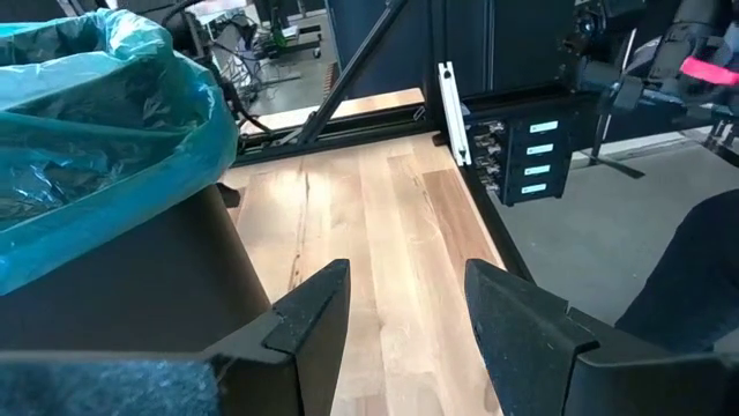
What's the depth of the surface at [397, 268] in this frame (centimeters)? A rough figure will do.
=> It's 41 cm away.
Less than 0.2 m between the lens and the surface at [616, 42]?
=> No
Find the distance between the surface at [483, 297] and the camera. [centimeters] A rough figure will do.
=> Approximately 9 cm.
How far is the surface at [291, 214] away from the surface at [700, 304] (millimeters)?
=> roughly 739 mm
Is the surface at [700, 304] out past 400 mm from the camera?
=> Yes
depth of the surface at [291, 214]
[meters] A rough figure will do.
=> It's 0.51 m away.
